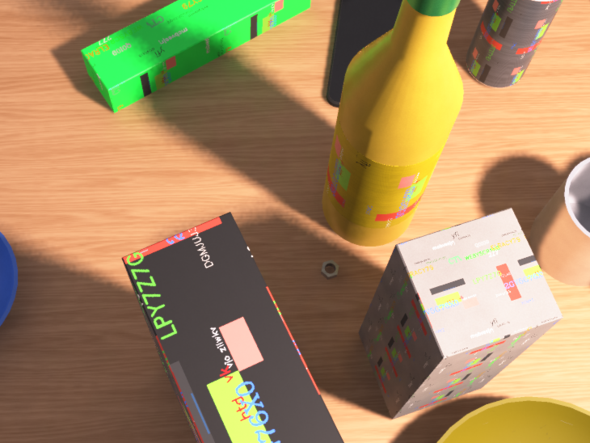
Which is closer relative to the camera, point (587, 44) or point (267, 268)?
point (267, 268)

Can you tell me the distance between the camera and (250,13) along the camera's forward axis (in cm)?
76.5

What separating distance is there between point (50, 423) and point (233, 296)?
27.5 centimetres

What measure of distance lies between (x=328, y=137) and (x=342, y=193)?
113 mm

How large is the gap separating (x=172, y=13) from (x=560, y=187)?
1.138 feet

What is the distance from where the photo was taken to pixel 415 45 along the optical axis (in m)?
0.504

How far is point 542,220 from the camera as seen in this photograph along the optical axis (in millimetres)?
709

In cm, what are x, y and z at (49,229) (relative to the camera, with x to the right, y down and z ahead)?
(-19.7, 0.6, 72.4)

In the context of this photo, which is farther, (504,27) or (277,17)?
(277,17)

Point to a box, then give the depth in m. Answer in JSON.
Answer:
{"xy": [190, 35], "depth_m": 0.754}

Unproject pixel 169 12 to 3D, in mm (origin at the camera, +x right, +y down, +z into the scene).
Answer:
(-106, -176, 761)

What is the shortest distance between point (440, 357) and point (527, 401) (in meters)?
0.174

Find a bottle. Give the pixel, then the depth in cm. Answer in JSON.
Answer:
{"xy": [394, 118], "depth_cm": 54.8}

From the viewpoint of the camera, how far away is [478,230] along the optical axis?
528 millimetres

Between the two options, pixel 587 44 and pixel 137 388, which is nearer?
pixel 137 388

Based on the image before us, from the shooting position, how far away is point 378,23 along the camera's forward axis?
2.634 ft

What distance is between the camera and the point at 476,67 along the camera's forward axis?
0.778 m

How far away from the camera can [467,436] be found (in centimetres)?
64.9

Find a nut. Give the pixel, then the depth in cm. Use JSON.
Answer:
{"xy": [331, 264], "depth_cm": 72.0}

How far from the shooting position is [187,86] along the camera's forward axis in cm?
77.9
